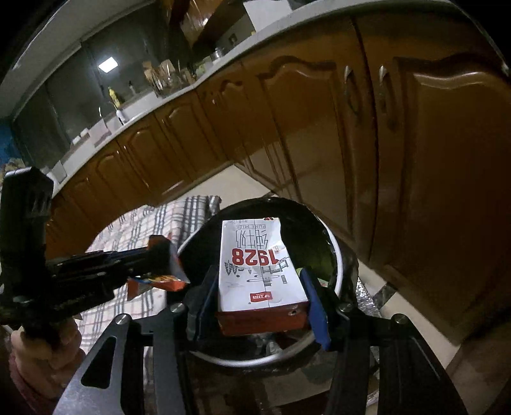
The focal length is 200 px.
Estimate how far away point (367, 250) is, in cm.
57.0
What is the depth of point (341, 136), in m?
0.393
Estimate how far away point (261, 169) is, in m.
1.039
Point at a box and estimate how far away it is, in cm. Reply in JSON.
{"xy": [261, 294], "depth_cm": 9.8}
